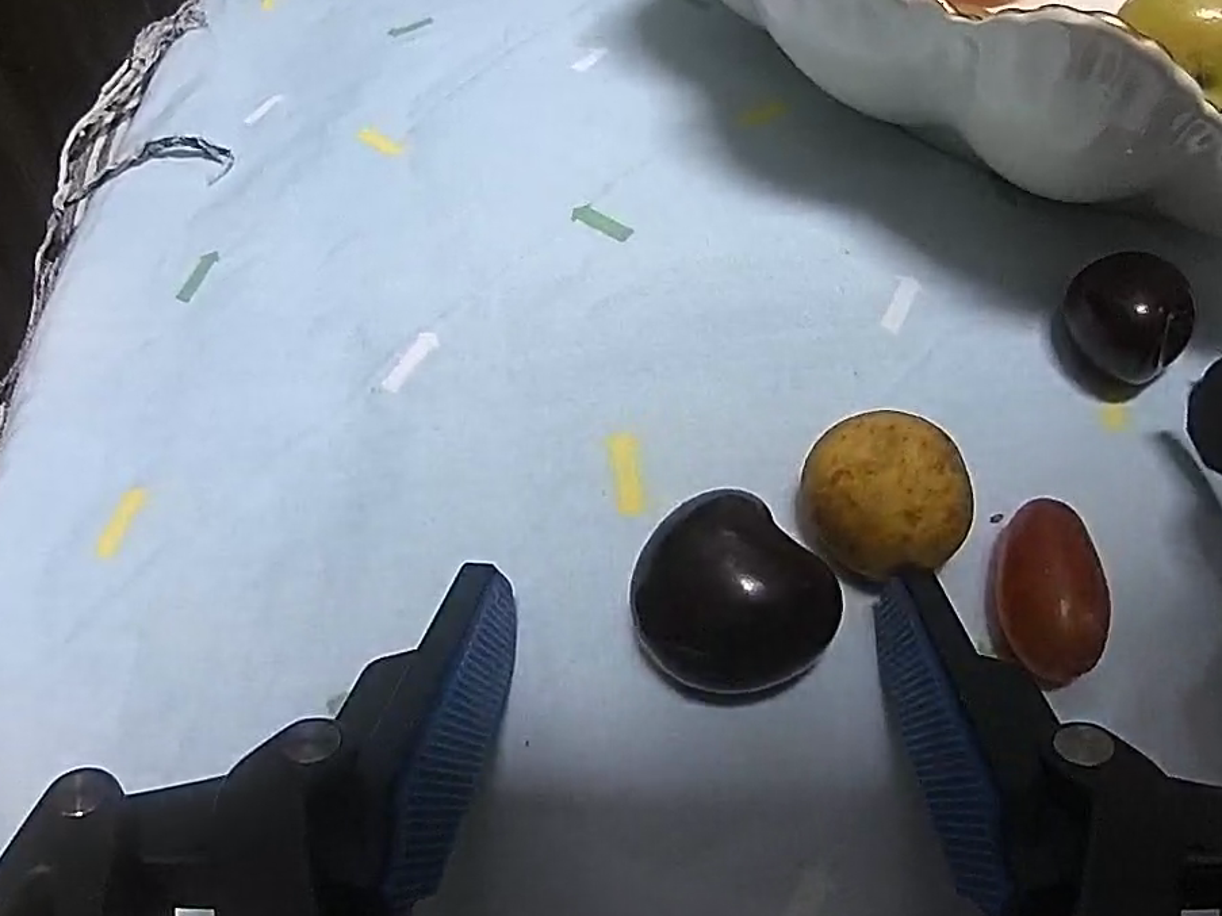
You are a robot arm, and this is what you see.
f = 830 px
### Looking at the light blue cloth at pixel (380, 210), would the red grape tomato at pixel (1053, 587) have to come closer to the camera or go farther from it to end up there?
farther

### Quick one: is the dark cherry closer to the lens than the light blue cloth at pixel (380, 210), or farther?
closer

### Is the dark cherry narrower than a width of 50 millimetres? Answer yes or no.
Yes

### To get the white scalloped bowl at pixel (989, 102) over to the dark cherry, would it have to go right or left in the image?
left

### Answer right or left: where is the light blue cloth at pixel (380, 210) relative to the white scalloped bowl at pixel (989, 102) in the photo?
left

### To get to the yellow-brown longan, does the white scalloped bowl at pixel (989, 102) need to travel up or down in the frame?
down

